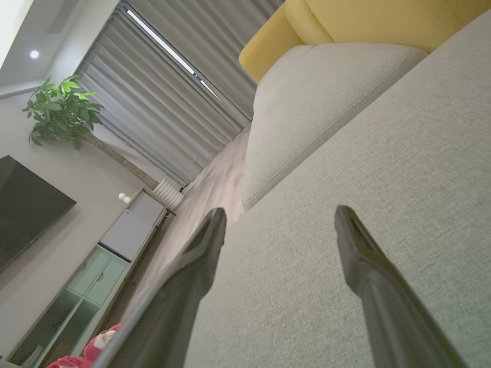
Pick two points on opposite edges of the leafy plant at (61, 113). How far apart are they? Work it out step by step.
True span ≈ 67.5 cm
Opposite edges: (59, 139), (65, 79)
Span in pixels = sqrt((65 - 59)^2 + (139 - 79)^2) = 60 px
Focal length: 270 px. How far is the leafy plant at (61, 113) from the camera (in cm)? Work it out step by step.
Depth = focal length * true span / span in pixels = 270 * 67.5 / 60 = 303.8 cm
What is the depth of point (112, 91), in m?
3.579
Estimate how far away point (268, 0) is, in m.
3.123
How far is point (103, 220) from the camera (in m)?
2.849
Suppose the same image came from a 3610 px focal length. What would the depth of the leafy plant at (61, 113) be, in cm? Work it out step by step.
Depth = focal length * true span / span in pixels = 3610 * 67.5 / 60 = 4061.2 cm
